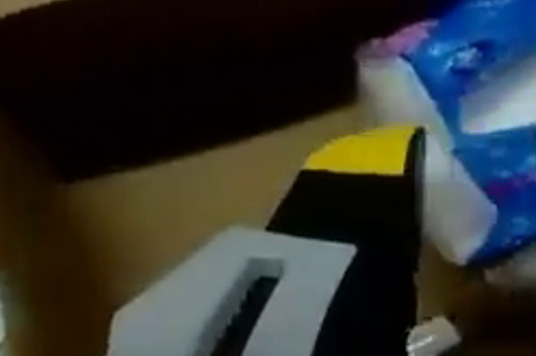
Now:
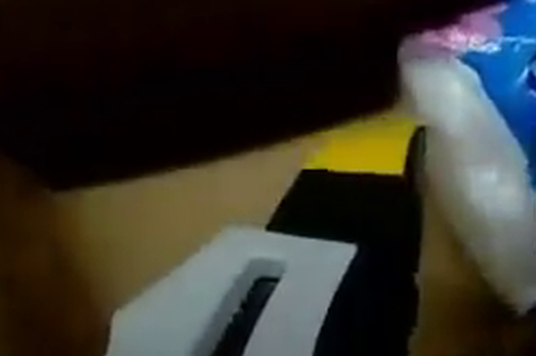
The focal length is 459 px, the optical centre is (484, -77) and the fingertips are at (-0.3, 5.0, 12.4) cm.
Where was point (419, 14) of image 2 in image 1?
[370, 26]
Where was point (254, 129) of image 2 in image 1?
[241, 126]
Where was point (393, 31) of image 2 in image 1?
[350, 40]
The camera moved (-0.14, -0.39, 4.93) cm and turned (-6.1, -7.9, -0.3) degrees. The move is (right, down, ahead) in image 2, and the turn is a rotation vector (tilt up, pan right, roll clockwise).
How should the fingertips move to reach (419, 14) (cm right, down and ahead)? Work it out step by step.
In image 1: (370, 26)
Lens distortion: too large to triangulate
Depth by eye ≈ 13.6 cm
Right of the camera = (x - centre x) × depth / focal length = (419 - 484) × 13.6 / 459 = -1.9 cm
Down from the camera = (y - centre y) × depth / focal length = (14 - (-77)) × 13.6 / 459 = 2.7 cm
From the fingertips = (right, down, depth) - fingertips = (-1.9, 2.7, 13.6) - (-0.3, 5.0, 12.4) = (-1.6, -2.3, 1.2) cm
Is that point where the fingertips would close? no
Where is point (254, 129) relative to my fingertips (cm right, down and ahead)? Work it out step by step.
In image 1: (241, 126)
Lens distortion: too large to triangulate
Depth by eye ≈ 12.9 cm
Right of the camera ≈ -7.7 cm
Down from the camera ≈ 6.9 cm
From the fingertips = (right, down, depth) - fingertips = (-7.7, 6.9, 12.9) - (-0.3, 5.0, 12.4) = (-7.4, 1.9, 0.5) cm
Is that point where the fingertips would close? no
